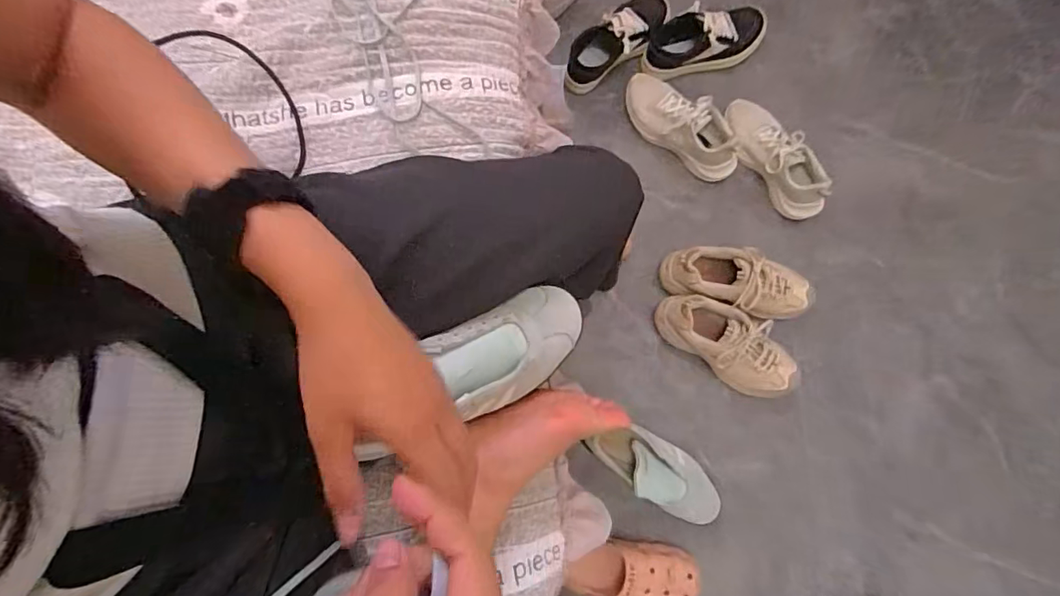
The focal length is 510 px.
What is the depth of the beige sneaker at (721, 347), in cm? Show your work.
Edges: (666, 296), (794, 386)
True size across the view ≈ 27.3 cm
Size in pixels = √((794 - 666)² + (386 - 296)²) = 156 px
Distance = focal length × true size / size in pixels = 510 × 27.3 / 156 = 89.2 cm
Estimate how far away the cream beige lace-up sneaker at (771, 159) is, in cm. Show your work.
Edges: (736, 99), (820, 212)
True size across the view ≈ 26.2 cm
Size in pixels = √((820 - 736)² + (212 - 99)²) = 141 px
Distance = focal length × true size / size in pixels = 510 × 26.2 / 141 = 94.8 cm
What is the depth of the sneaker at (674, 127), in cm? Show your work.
Edges: (627, 83), (738, 164)
True size across the view ≈ 25.9 cm
Size in pixels = √((738 - 627)² + (164 - 83)²) = 137 px
Distance = focal length × true size / size in pixels = 510 × 25.9 / 137 = 96.4 cm
